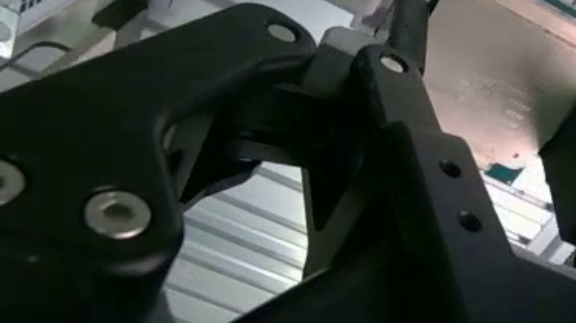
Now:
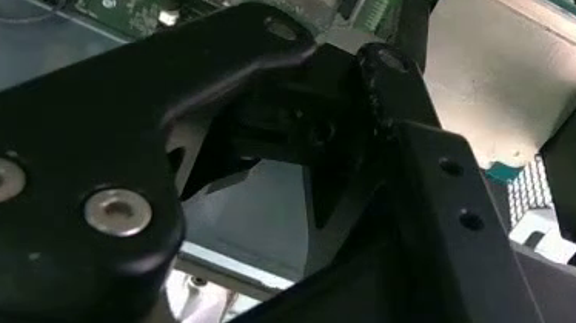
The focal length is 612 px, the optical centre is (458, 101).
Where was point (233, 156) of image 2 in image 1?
on the gripper
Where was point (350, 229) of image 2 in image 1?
on the gripper
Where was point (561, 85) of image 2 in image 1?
moved
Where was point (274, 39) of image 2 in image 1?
on the gripper
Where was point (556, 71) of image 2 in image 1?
moved
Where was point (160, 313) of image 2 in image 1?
on the gripper
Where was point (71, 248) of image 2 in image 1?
on the gripper
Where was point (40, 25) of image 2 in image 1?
out of view
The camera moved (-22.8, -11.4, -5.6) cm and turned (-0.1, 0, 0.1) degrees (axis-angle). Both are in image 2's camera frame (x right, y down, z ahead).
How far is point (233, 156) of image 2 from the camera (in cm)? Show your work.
Same point in image 1: it moves with the camera, so can't triangulate
Depth by eye ≈ 10.0 cm
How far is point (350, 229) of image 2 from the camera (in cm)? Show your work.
Same point in image 1: it moves with the camera, so can't triangulate
Depth by eye ≈ 9.4 cm
